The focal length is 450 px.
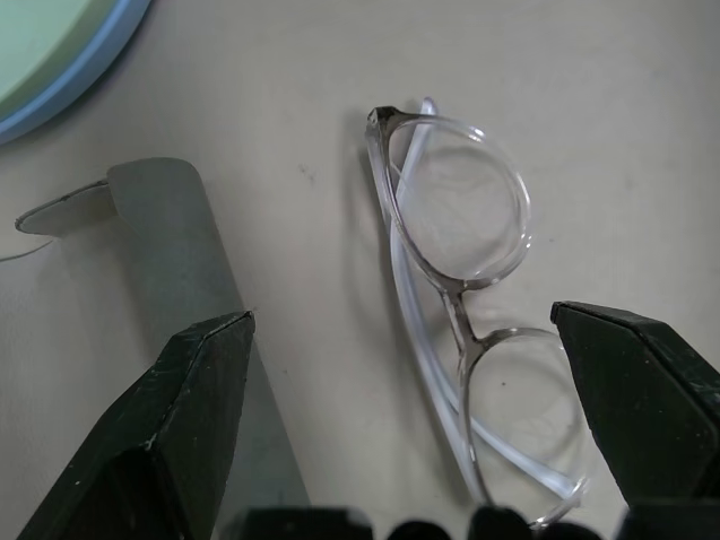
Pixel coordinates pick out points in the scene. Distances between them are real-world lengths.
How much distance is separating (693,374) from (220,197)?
135mm

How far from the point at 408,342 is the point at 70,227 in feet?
0.41

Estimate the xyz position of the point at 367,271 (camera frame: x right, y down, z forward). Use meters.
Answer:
(0.003, 0.001, 0.146)

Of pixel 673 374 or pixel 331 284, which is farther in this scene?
pixel 331 284

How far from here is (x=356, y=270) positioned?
14.7 centimetres

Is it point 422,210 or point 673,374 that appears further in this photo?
point 422,210

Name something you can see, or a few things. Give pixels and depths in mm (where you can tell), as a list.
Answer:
- blue plate [66,84]: 155 mm
- glasses [467,325]

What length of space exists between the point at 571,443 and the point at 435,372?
4.7 centimetres

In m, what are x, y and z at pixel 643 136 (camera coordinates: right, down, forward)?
(0.088, -0.042, 0.137)

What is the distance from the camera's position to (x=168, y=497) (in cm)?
6.0

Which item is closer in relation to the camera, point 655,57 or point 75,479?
point 75,479

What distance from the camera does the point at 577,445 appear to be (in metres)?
0.14

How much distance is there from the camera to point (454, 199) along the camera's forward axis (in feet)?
0.47

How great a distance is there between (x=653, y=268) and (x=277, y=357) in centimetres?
12.2

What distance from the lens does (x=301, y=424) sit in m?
0.15

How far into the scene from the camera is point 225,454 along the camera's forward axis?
8.0 cm

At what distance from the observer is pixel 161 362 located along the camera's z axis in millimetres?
73

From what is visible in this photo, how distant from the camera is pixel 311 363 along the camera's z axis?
0.487 feet
